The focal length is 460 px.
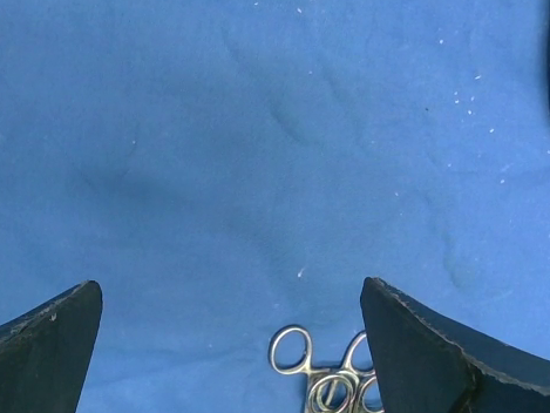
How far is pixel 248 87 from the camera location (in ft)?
0.666

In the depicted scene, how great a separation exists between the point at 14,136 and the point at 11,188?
0.023m

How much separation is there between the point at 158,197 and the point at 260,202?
4.8cm

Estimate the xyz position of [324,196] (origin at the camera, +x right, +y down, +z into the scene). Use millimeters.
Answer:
(24, -5, 226)

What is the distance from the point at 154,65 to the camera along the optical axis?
191mm

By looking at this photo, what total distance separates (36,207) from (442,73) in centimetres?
19.8

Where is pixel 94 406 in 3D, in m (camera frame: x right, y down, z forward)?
(-0.093, 0.103, 0.230)

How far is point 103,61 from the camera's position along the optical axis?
0.186 meters

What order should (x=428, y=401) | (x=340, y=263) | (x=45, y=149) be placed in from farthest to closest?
(x=340, y=263) > (x=45, y=149) > (x=428, y=401)

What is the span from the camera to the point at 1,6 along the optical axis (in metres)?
0.172

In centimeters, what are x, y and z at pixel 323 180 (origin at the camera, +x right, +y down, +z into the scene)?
(2.3, -1.3, 22.4)

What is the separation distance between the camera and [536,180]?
0.831 ft

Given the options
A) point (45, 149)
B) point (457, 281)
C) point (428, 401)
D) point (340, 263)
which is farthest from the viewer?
point (457, 281)

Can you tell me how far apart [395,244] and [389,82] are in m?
0.083

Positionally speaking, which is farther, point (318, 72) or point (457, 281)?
point (457, 281)

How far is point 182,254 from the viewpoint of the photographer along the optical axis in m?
0.218

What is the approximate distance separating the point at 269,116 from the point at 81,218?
9.6 centimetres

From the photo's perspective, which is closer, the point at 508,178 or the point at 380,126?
the point at 380,126

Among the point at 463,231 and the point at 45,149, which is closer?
the point at 45,149

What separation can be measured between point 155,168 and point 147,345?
91 millimetres

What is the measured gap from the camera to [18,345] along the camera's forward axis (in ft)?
0.301

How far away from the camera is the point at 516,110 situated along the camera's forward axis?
23.8 cm

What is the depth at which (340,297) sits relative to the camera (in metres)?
0.245
